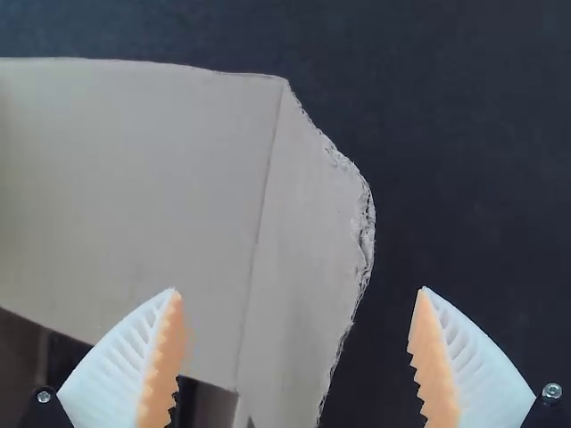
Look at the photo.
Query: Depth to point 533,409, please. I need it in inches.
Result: About 3.3 inches.
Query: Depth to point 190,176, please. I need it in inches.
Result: About 7.6 inches.
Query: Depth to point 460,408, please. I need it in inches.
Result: About 3.7 inches.
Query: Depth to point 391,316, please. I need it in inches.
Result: About 11.0 inches.
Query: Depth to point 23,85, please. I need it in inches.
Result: About 8.1 inches.
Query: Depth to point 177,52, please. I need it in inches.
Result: About 13.0 inches.
